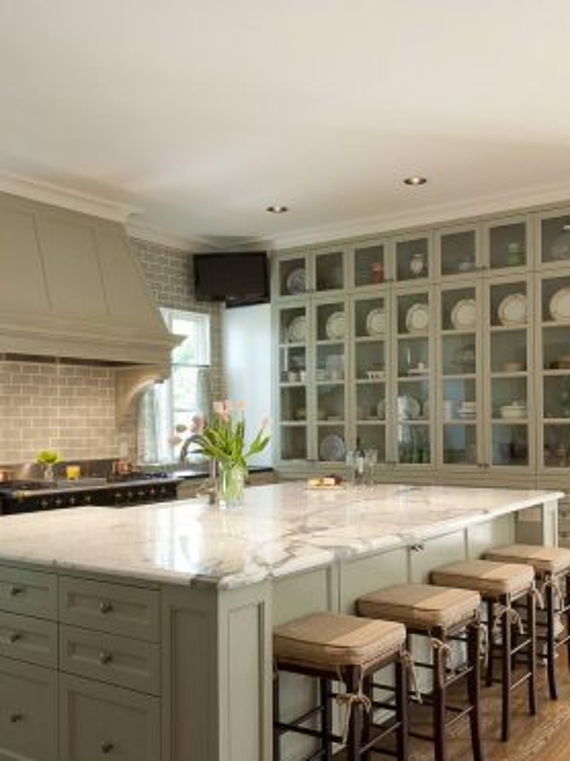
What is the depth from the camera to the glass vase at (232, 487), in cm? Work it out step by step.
Edge pixels: (233, 464), (233, 506)
True span across the line of sight: about 20.0 cm
Span in the image = 506 - 464 = 42 px
Focal length: about 790 px
Depth = focal length * true span / span in the image = 790 * 20.0 / 42 = 376.2 cm
